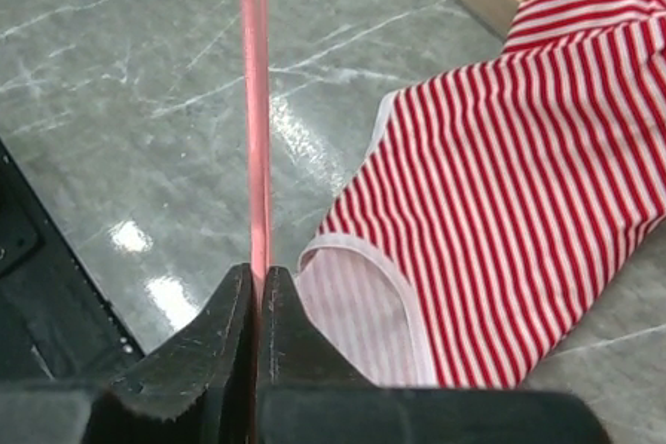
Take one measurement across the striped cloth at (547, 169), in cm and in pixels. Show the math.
Actual size ≈ 17.4 cm
Edges: (435, 78), (638, 243)
Size in the image = sqrt((638 - 435)^2 + (243 - 78)^2) = 262 px
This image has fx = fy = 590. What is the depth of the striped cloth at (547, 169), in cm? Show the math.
Distance = focal length * actual size / size in the image = 590 * 17.4 / 262 = 39.2 cm
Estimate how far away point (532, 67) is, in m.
0.389
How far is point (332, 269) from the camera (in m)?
0.414
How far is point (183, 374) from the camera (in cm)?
8.0
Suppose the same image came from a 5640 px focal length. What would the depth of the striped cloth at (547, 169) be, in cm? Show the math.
Distance = focal length * actual size / size in the image = 5640 * 17.4 / 262 = 374.6 cm
